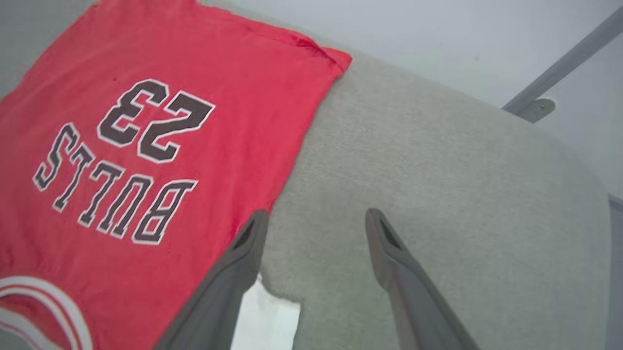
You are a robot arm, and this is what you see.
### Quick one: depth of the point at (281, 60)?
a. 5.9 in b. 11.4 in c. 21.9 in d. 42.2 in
b. 11.4 in

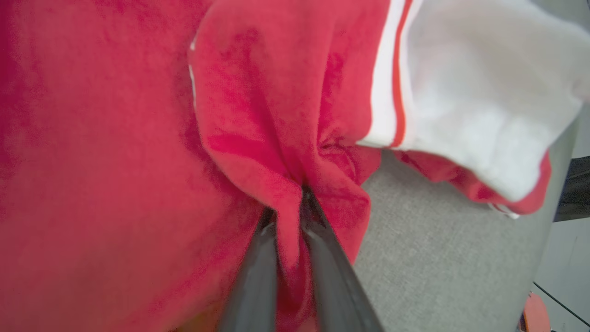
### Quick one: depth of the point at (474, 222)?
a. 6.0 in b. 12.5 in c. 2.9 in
a. 6.0 in

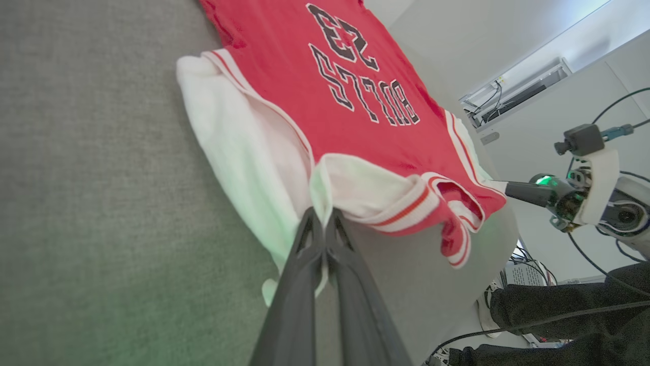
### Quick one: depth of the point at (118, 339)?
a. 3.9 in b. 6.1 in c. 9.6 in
a. 3.9 in

